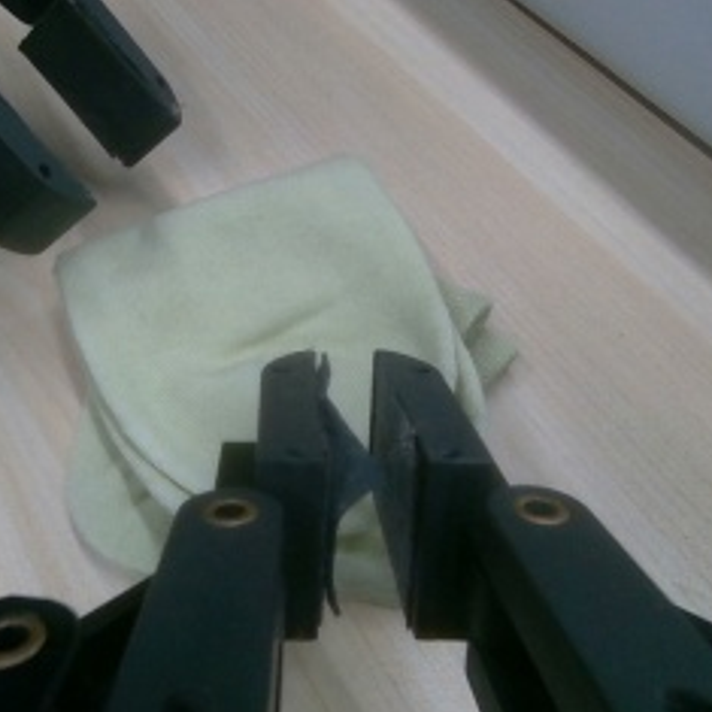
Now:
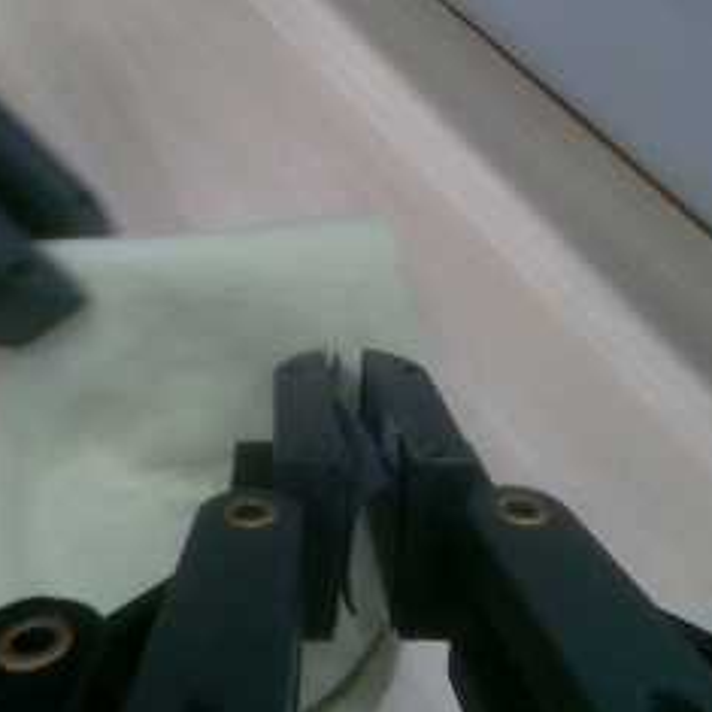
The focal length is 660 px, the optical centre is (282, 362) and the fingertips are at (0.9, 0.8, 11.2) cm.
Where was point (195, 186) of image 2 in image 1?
[251, 120]
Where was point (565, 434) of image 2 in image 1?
[572, 306]
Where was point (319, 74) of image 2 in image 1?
[357, 29]
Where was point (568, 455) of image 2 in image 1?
[575, 322]
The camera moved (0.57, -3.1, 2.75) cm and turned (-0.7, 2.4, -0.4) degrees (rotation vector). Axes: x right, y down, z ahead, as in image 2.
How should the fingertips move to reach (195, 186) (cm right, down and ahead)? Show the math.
Same point in image 1: (251, 120)
Lens distortion: small
Without the rotation = (251, 120) rotated by (0.7, -2.4, 0.4) degrees = (225, 110)
Parallax in y = 110 − 186 = -76 px
Pixels from centre = 110 − 362 = -252 px
Depth = (focal length × move down − pixels from centre × move ahead) ÷ parallax = (660 × (-3.1) − (-252) × 2.75) ÷ (-76) = (-2046 − (-693)) ÷ (-76) = -1353 ÷ (-76) = 17.8 cm
Right of the camera = (x − centre x) × depth ÷ focal length = (195 − 282) × 17.8 ÷ 660 = -2.3 cm
Down from the camera = (y − centre y) × depth ÷ focal length = (186 − 362) × 17.8 ÷ 660 = -4.7 cm
From the fingertips = (right, down, depth) − fingertips = (-2.3, -4.7, 17.8) − (0.9, 0.8, 11.2) = (-3.2, -5.5, 6.6) cm
Between the fingers? no
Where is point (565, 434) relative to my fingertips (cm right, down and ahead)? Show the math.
Same point in image 1: (572, 306)
Lens distortion: small
Without the rotation = (572, 306) rotated by (0.7, -2.4, 0.4) degrees = (540, 301)
Parallax in y = 301 − 434 = -133 px
Pixels from centre = 301 − 362 = -61 px
Depth = (focal length × move down − pixels from centre × move ahead) ÷ parallax = (660 × (-3.1) − (-61) × 2.75) ÷ (-133) = (-2046 − (-167.75)) ÷ (-133) = -1878.25 ÷ (-133) = 14.1 cm
Right of the camera = (x − centre x) × depth ÷ focal length = (565 − 282) × 14.1 ÷ 660 = 6.0 cm
Down from the camera = (y − centre y) × depth ÷ focal length = (434 − 362) × 14.1 ÷ 660 = 1.5 cm
From the fingertips = (right, down, depth) − fingertips = (6.0, 1.5, 14.1) − (0.9, 0.8, 11.2) = (5.1, 0.7, 2.9) cm
Between the fingers? no
